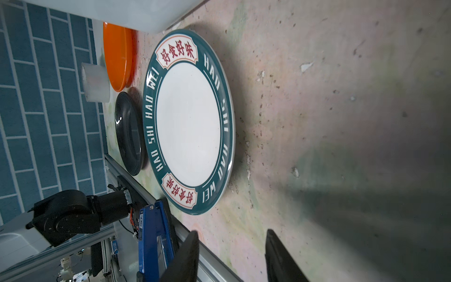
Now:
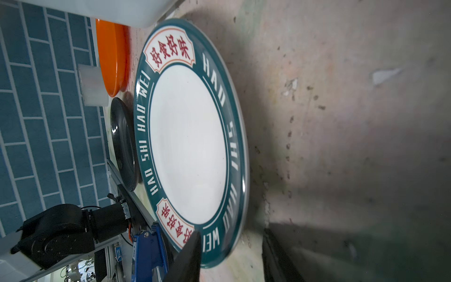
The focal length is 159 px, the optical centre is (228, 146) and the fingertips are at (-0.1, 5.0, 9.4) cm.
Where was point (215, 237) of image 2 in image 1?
[212, 188]
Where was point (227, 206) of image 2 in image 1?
[221, 161]
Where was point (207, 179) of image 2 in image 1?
[205, 148]
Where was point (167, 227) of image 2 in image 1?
[171, 194]
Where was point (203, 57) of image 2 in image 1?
[204, 56]
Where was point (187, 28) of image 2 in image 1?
[192, 36]
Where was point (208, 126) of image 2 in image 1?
[207, 106]
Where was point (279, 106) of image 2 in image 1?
[254, 88]
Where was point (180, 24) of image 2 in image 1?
[187, 33]
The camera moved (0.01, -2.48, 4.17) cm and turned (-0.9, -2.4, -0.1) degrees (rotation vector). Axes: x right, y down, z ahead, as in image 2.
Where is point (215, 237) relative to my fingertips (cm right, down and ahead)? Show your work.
Match in image 1: (212, 188)
Lens distortion: small
Corrected for the turn = (212, 188) rotated by (0.9, 2.4, 0.1) degrees = (219, 185)
Disparity in y = 185 − 237 = -52 px
Pixels from centre = 185 − 146 = 39 px
Depth = (focal length × move down − pixels from centre × move ahead) ÷ disparity = (159 × (-2.48) − 39 × 4.17) ÷ (-52) = (-394.32 − 162.63) ÷ (-52) = -556.95 ÷ (-52) = 10.7 cm
Right of the camera ≈ -0.9 cm
Down from the camera ≈ 5.7 cm
From the fingertips = (right, down, depth) − fingertips = (-0.9, 5.7, 10.7) − (-0.1, 5.0, 9.4) = (-0.8, 0.7, 1.3) cm
Between the fingers? maybe
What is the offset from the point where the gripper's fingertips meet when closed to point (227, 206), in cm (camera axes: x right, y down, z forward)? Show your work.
Match in image 1: (221, 161)
Lens distortion: small, but non-square pixels can throw off triangulation
Estimated depth ≈ 10.1 cm
Right of the camera ≈ -0.1 cm
Down from the camera ≈ 3.5 cm
From the fingertips = (right, down, depth) − fingertips = (-0.1, 3.5, 10.1) − (-0.1, 5.0, 9.4) = (0.0, -1.5, 0.7) cm
Between the fingers? maybe
